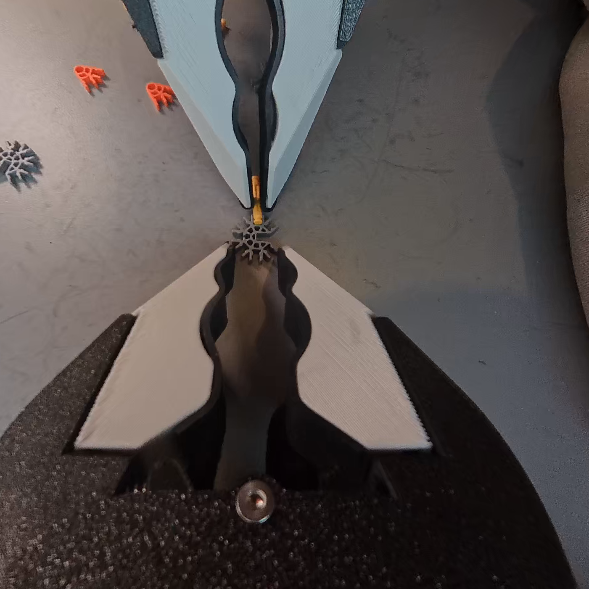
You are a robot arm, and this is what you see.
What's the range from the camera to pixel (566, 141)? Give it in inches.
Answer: Approx. 6.9 inches.
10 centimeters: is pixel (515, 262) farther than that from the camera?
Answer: Yes.
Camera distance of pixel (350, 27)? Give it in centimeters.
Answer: Approx. 11.2 centimeters.
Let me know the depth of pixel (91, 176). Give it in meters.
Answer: Approx. 0.151 meters.
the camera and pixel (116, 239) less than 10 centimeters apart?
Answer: No.
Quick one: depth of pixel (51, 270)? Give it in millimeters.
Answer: Approx. 138 millimeters.
